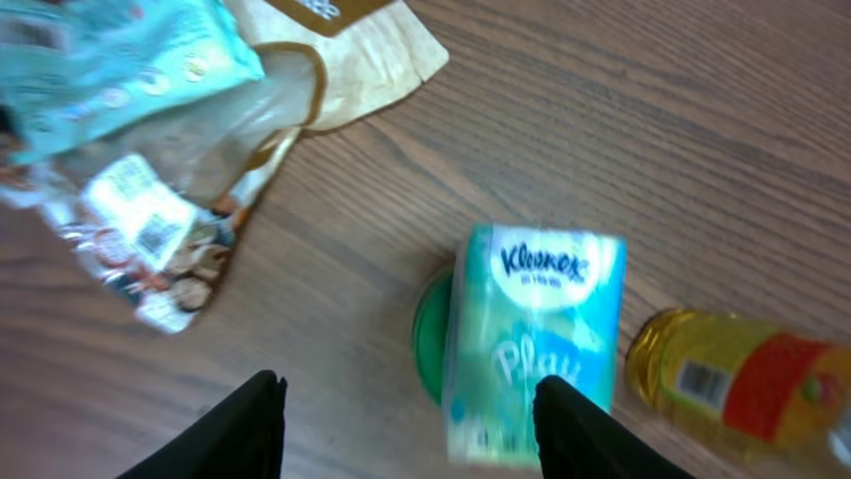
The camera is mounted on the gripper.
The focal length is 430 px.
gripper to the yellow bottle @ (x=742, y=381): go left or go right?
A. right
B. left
A
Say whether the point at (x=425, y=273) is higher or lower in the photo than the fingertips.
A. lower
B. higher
B
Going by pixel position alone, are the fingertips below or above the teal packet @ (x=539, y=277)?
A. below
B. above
A
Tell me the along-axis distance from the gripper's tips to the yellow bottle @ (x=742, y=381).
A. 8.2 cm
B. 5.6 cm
B
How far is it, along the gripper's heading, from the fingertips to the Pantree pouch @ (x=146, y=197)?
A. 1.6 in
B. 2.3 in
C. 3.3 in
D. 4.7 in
D
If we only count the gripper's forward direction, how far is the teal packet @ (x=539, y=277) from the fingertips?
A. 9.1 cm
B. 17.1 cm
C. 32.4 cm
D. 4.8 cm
D
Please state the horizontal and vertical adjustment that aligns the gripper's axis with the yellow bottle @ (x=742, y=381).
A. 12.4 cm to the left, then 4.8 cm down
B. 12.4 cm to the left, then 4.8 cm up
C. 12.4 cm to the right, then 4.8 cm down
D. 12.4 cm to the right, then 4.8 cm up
C
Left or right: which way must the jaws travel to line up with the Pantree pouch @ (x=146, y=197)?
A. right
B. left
B
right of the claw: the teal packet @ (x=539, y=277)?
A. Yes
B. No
A
